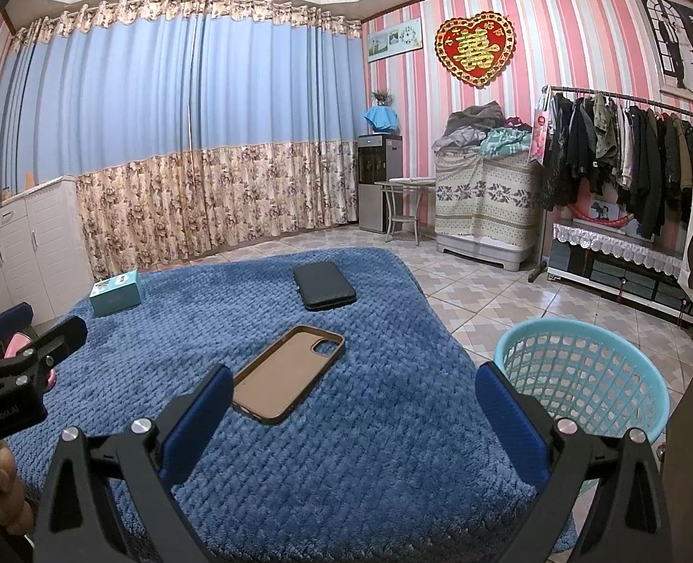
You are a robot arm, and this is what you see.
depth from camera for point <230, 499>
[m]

Approximately 0.165 metres.

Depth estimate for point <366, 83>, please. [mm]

Approximately 2896 millimetres.

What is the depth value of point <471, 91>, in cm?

Approximately 206.5 centimetres.

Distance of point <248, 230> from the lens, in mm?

Approximately 2693 millimetres.

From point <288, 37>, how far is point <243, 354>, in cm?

Approximately 318.4 centimetres.

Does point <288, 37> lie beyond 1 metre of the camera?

Yes.

